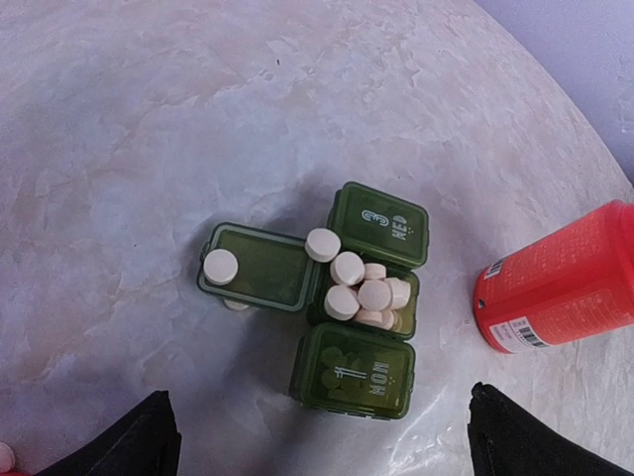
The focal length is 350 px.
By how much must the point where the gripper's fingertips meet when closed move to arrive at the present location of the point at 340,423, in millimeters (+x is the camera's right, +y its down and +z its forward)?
(7, 22, 30)

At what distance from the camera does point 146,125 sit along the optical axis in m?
0.144

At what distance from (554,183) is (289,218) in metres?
0.245

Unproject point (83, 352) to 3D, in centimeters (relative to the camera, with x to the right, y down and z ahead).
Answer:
(-8.4, 4.1, 10.2)

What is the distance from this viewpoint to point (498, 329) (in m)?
0.152

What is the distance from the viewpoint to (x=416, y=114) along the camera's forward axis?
0.704 feet

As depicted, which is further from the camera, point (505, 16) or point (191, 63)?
point (505, 16)

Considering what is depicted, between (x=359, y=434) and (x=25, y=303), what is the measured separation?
0.141m

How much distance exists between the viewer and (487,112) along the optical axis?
0.255 meters

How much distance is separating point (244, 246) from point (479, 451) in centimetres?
10.7

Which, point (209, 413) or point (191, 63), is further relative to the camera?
point (191, 63)

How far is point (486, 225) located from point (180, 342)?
17.9cm

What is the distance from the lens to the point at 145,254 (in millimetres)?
124

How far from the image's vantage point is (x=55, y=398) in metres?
0.091

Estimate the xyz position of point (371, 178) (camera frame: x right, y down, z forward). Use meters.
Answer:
(0.028, -0.031, 0.178)

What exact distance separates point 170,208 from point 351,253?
7.5cm

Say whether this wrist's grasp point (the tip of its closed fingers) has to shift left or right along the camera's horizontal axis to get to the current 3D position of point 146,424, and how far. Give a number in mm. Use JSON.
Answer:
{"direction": "left", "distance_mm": 47}

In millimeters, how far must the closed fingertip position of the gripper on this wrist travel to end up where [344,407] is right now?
14

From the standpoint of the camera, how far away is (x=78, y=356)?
0.330ft

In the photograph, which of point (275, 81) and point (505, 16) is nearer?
point (275, 81)

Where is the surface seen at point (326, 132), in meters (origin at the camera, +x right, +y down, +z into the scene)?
(0.004, -0.056, 0.180)

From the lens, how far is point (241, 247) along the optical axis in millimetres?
127

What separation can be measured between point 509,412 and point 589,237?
0.083m

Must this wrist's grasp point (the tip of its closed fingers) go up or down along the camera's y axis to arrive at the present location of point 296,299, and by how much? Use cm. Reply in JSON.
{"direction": "up", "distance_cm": 2.9}

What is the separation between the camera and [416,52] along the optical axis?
0.253 meters

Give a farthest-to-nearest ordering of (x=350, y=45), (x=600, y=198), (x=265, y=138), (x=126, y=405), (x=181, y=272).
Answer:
(x=600, y=198)
(x=350, y=45)
(x=265, y=138)
(x=181, y=272)
(x=126, y=405)

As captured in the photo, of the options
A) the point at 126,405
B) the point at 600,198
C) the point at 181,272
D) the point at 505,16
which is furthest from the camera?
the point at 505,16
